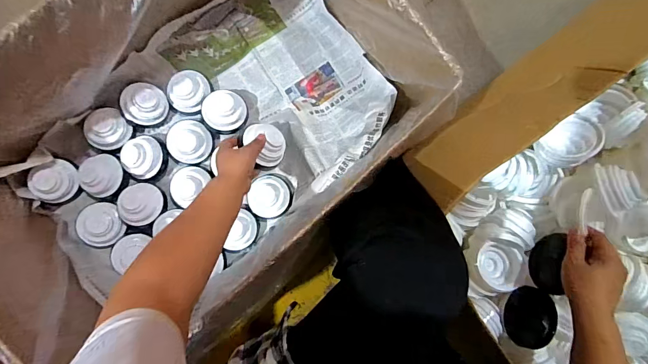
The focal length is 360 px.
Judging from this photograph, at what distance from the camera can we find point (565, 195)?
528mm

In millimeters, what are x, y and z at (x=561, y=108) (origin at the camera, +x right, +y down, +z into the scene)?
(350, -108, 520)

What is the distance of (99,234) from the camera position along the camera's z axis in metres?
0.65

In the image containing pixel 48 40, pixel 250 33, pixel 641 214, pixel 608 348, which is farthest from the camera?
pixel 250 33

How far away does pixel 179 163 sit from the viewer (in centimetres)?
70.6

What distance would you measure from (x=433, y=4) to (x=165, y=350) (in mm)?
853

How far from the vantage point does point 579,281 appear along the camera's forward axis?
442 millimetres

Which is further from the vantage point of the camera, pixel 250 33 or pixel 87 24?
pixel 250 33

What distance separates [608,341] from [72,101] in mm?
794

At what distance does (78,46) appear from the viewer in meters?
0.48

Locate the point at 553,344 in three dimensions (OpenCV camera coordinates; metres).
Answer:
(0.367, 0.261, 0.563)

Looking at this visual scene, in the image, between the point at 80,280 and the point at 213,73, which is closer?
the point at 80,280

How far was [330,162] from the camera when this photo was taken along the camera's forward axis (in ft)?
2.16

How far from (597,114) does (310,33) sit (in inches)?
20.73

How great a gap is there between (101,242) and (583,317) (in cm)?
76.1

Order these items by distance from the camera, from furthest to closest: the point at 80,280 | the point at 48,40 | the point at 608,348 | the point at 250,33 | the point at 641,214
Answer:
the point at 250,33, the point at 80,280, the point at 641,214, the point at 48,40, the point at 608,348

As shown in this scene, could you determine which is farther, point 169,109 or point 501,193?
point 169,109

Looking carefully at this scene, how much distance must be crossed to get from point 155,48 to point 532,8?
876 millimetres

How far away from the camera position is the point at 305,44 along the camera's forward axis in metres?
0.72

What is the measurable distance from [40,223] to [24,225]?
1.86 inches

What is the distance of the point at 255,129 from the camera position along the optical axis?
0.63m

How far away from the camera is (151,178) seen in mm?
691

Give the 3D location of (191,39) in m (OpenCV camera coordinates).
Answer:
(-0.250, -0.269, 0.677)
